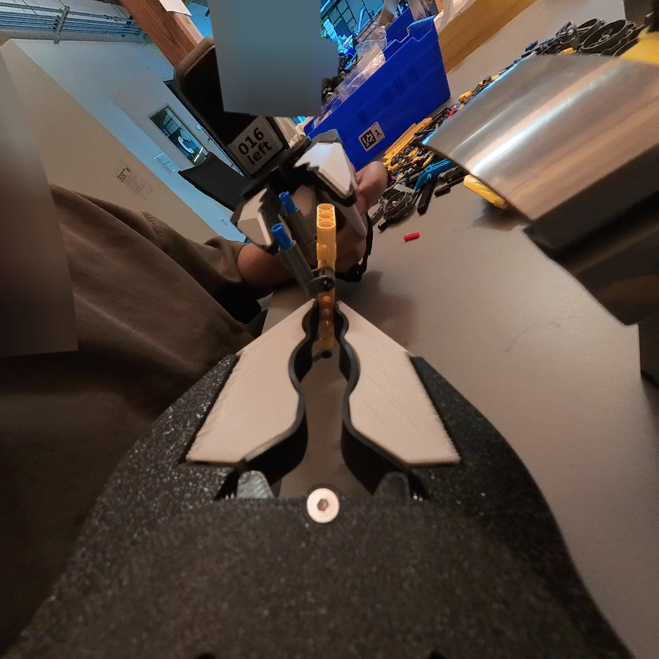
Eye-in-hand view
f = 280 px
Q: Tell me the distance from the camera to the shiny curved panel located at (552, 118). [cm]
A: 4.5 cm.
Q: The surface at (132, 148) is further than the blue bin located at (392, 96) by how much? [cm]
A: 291.4 cm.
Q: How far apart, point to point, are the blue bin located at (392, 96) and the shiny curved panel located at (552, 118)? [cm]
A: 54.5 cm.
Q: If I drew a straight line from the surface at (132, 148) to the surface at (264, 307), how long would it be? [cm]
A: 429.0 cm.
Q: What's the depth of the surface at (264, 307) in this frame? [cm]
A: 46.6 cm.
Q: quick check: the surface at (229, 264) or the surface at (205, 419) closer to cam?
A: The surface at (205, 419).
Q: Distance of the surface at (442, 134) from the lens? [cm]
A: 6.3 cm.
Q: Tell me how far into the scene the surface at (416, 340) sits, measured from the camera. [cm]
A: 19.8 cm.
